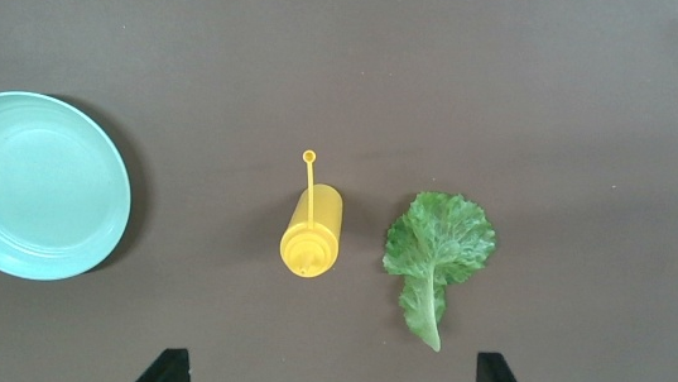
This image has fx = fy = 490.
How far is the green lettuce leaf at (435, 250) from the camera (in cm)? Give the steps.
True size ≈ 14.0 cm
Opposite edges: (403, 309), (464, 198)
Size in pixels = √((464 − 403)² + (309 − 198)²) = 127 px
Depth = focal length × true size ÷ size in pixels = 490 × 14.0 ÷ 127 = 54.0 cm
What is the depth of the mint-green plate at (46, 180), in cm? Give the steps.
True size ≈ 19.5 cm
Opposite edges: (47, 96), (47, 278)
Size in pixels = 278 − 96 = 182 px
Depth = focal length × true size ÷ size in pixels = 490 × 19.5 ÷ 182 = 52.5 cm
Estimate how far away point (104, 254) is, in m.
0.51
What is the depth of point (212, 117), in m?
0.51
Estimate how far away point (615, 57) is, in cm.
50.7
